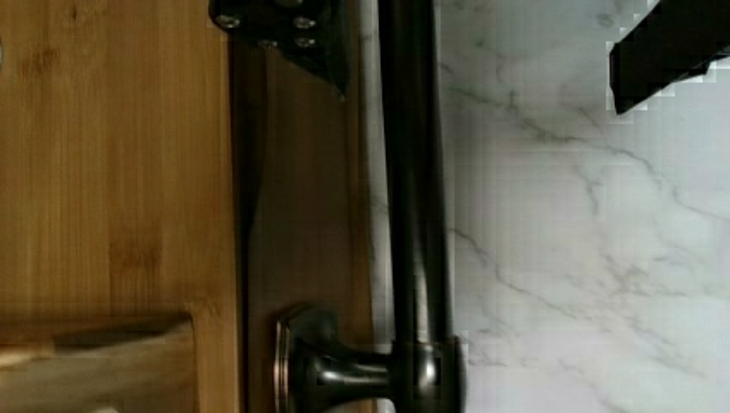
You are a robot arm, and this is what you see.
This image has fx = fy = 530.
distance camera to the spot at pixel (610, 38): 250mm.
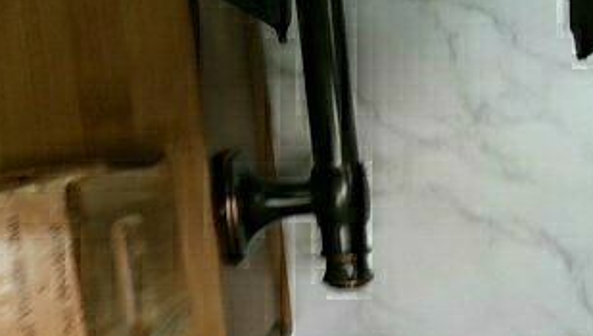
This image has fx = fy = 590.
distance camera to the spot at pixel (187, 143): 232mm.
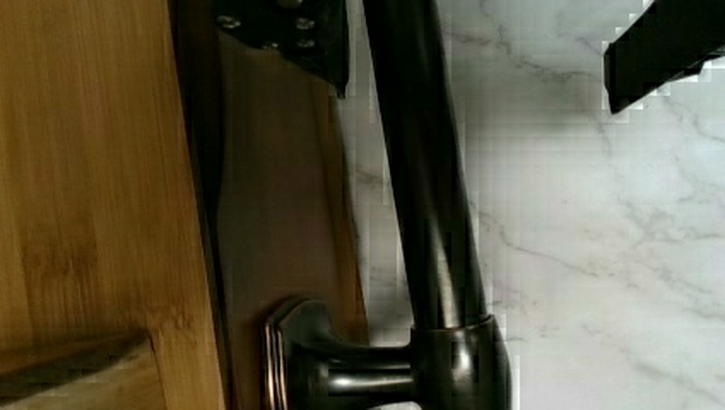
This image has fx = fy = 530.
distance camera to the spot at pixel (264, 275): 148mm.
